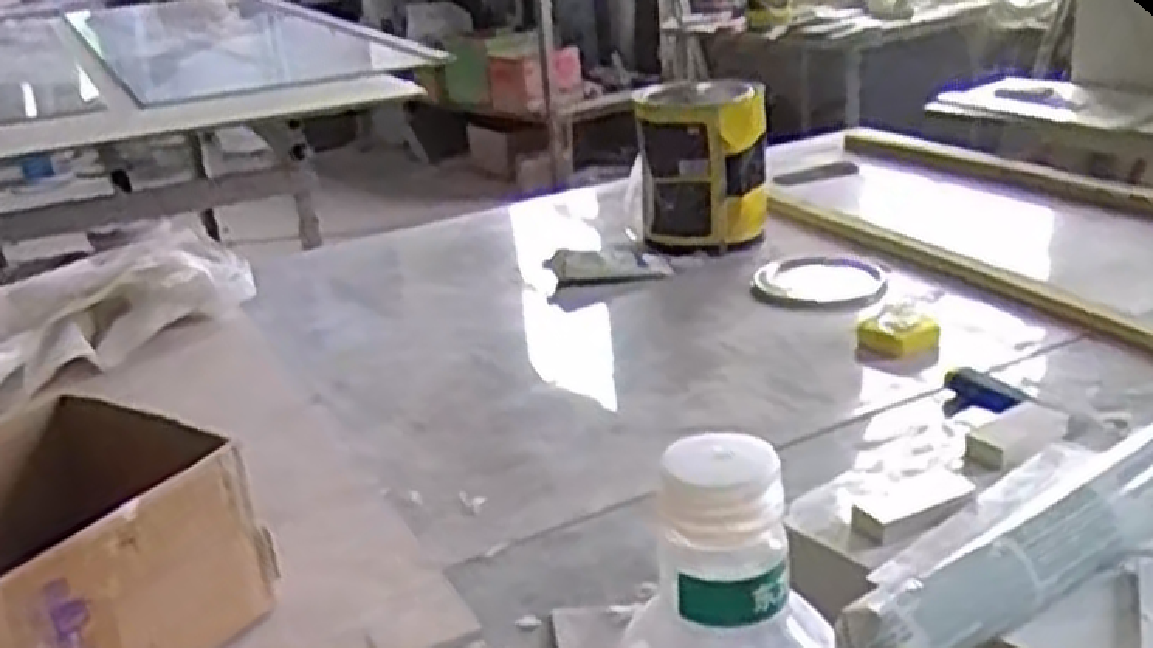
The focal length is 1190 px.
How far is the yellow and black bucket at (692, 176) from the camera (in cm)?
139.6
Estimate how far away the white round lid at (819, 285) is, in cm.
126.4
